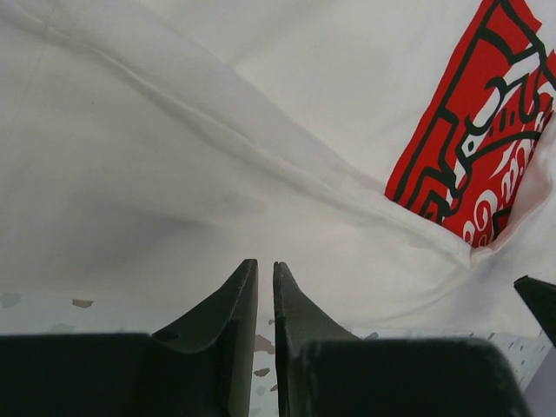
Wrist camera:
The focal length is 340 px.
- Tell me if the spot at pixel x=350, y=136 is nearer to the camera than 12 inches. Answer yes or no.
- Yes
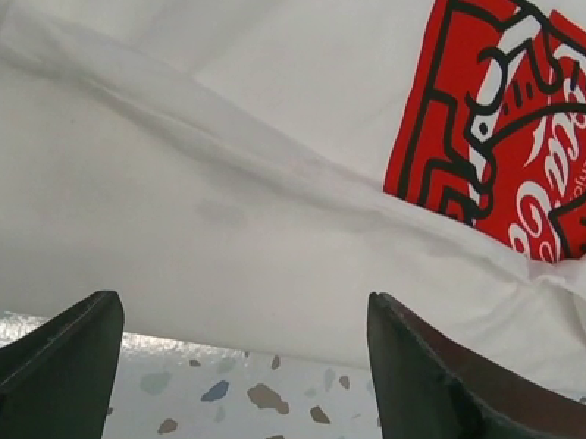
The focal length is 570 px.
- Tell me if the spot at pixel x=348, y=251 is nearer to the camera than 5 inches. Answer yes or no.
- No
